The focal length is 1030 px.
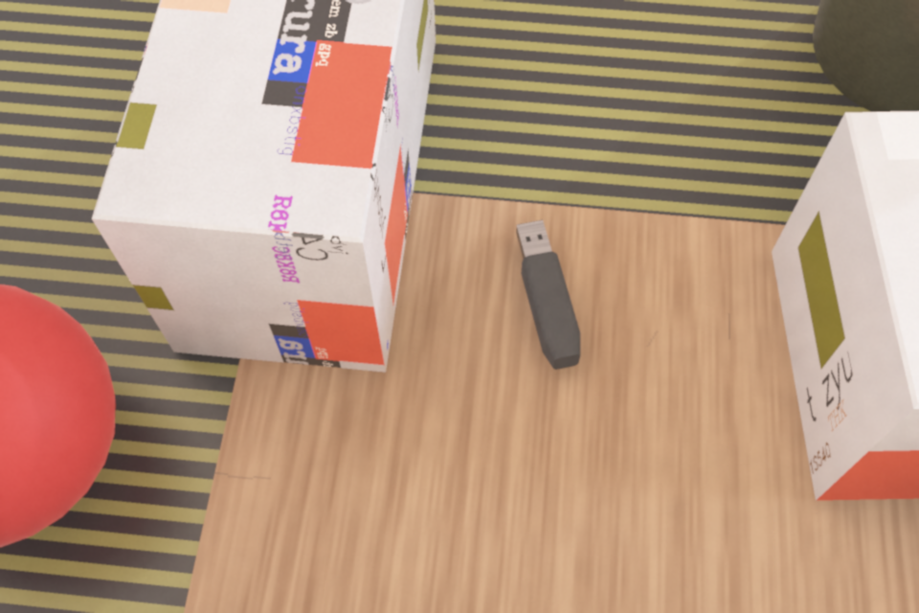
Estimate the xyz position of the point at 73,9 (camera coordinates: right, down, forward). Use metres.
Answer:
(-0.133, -0.102, 0.354)

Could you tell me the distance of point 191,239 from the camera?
0.233 metres

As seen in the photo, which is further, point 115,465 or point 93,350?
point 115,465

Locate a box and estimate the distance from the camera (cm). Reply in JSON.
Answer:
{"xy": [272, 175], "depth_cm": 23.3}

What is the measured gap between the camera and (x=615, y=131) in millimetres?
329

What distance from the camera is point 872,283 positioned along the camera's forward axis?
0.764ft

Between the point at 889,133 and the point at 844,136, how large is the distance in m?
0.010

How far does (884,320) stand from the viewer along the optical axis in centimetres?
22.7

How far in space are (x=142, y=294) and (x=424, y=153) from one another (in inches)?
4.13

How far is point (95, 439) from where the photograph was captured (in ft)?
0.813

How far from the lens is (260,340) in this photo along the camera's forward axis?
280 mm

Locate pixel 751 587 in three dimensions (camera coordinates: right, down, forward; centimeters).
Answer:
(7.5, 7.2, 26.3)

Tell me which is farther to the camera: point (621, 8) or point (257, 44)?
point (621, 8)

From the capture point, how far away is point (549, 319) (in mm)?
285

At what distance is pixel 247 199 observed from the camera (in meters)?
0.230

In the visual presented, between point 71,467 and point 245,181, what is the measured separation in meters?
0.080

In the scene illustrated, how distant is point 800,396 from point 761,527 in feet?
0.127
